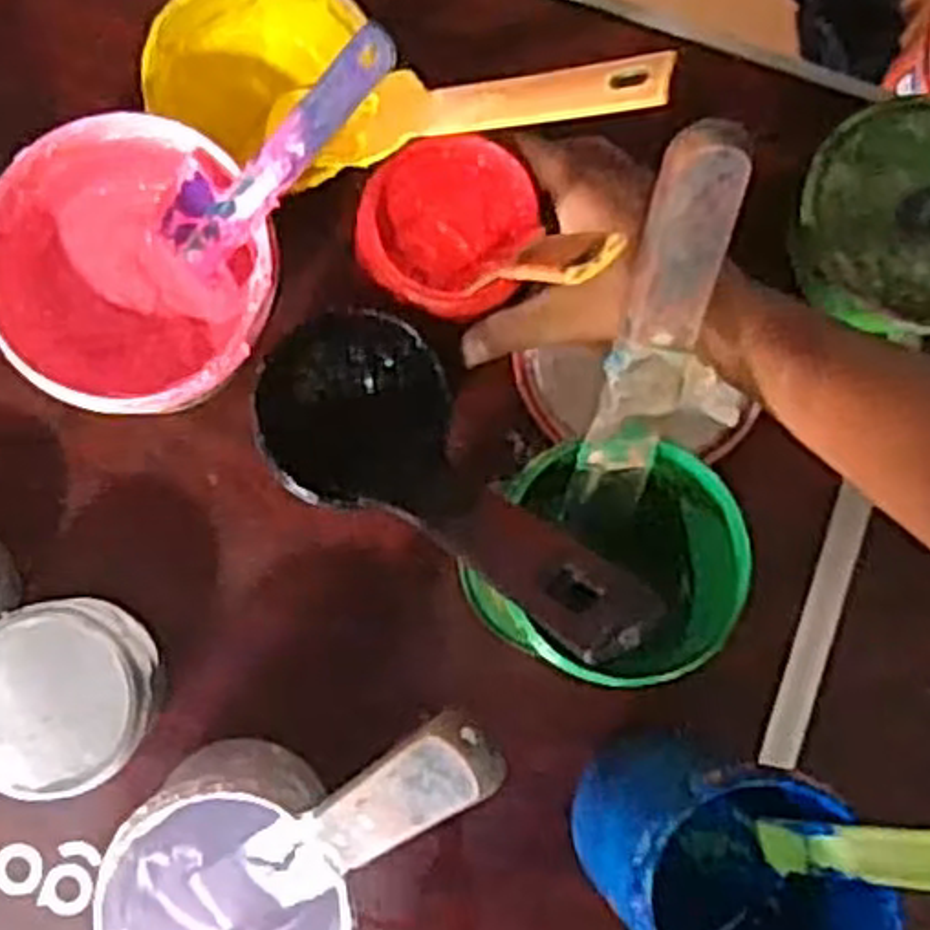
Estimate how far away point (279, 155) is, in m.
0.477
